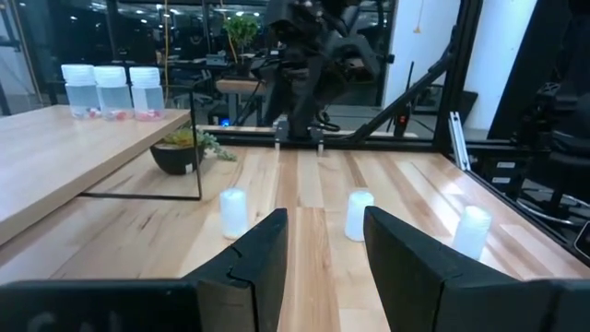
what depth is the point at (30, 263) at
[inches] 13.4 inches
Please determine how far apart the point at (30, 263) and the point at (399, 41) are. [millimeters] 4125 millimeters
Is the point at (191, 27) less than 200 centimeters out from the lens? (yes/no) No
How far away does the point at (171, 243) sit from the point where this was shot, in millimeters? 384 millimeters
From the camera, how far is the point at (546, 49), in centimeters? 144.3 centimeters
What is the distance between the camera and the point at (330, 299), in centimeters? 31.0 centimeters
